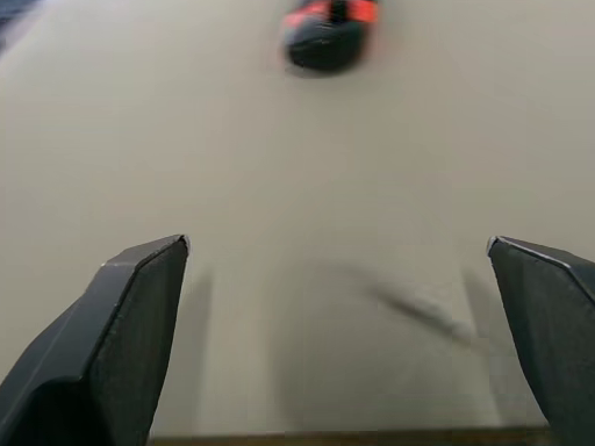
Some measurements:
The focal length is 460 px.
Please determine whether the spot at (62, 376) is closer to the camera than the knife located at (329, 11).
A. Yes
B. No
A
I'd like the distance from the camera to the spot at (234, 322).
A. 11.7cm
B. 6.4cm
A
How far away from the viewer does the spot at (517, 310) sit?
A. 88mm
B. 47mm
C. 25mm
A
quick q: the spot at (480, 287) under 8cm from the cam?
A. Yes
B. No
B
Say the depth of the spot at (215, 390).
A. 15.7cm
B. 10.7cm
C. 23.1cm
B
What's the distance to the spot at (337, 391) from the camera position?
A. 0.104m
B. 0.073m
A
